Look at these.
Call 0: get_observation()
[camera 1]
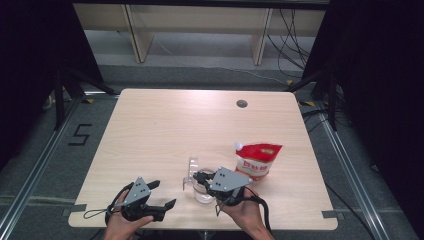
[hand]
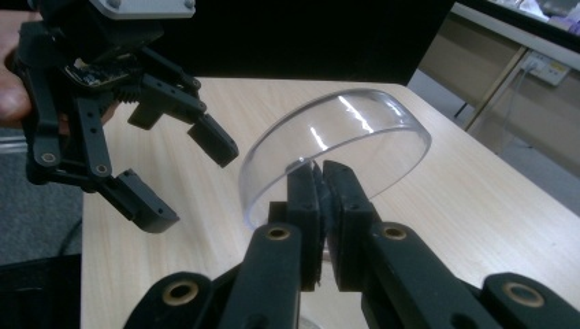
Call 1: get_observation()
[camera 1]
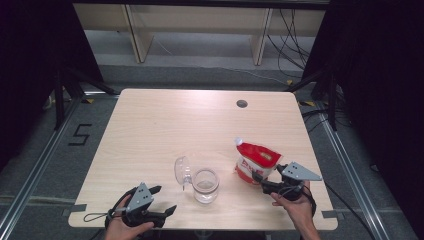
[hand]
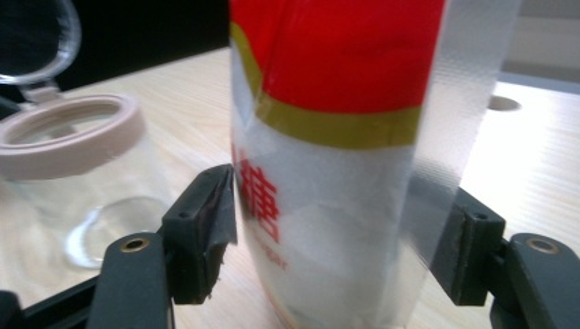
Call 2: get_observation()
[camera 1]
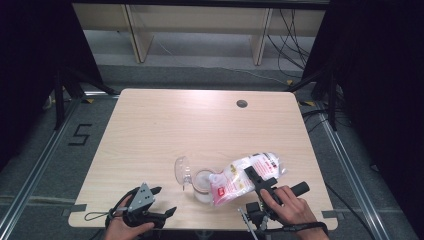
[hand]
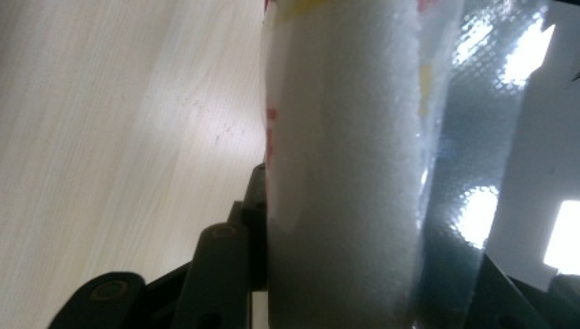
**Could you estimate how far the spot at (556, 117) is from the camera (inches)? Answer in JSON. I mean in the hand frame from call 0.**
{"value_in": 42.0}

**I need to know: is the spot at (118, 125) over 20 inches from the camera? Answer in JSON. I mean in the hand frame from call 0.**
{"value": false}

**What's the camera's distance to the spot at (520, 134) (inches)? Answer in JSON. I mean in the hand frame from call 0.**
{"value_in": 46.1}

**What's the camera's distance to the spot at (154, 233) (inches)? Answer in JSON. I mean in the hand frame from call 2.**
{"value_in": 11.4}

